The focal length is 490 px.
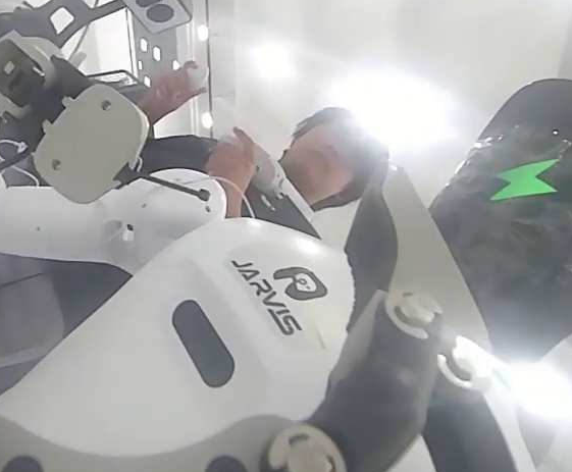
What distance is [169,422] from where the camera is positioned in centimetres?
31.0

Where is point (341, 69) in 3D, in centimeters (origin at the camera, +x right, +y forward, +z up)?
(66.7, 586.5, 192.0)

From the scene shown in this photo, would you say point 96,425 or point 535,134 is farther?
point 535,134

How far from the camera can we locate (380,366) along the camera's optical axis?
84 millimetres

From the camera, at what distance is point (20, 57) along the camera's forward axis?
0.231 metres

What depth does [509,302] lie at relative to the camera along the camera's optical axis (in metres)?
0.453

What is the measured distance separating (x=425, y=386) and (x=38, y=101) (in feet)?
0.737

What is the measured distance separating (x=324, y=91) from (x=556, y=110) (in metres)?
5.762

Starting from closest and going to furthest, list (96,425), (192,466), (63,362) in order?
(192,466) → (96,425) → (63,362)

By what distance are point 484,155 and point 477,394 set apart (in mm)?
448

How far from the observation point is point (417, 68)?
5.260m

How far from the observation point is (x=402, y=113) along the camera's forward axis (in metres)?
5.494

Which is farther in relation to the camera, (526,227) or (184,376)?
(526,227)

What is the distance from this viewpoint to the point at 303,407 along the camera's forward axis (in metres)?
0.305

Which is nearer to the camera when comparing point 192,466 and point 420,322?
point 192,466

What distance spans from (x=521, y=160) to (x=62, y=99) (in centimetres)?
39.3

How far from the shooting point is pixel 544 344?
48.8cm

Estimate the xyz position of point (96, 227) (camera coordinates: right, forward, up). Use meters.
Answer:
(-0.217, 0.553, 0.004)

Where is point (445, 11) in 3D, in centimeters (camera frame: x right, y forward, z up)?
(151.9, 489.9, 211.8)

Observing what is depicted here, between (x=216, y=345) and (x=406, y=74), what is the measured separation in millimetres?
5470

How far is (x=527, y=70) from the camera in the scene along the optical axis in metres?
4.653

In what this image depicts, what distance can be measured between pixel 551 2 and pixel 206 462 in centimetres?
520.7

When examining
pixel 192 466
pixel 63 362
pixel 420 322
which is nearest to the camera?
pixel 192 466
